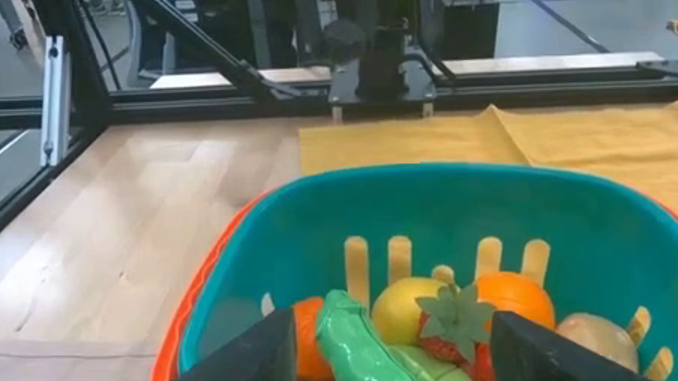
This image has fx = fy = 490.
- Work out how far the gripper fingertips are from the basket at 620,242. Tell me briefly.
- Measured from the fingertips, the basket at 620,242 is 19.8 cm away.
- Work out how far the gripper fingertips are from the yellow round fruit at 396,311. Tell me briefly.
- Measured from the fingertips, the yellow round fruit at 396,311 is 16.1 cm away.
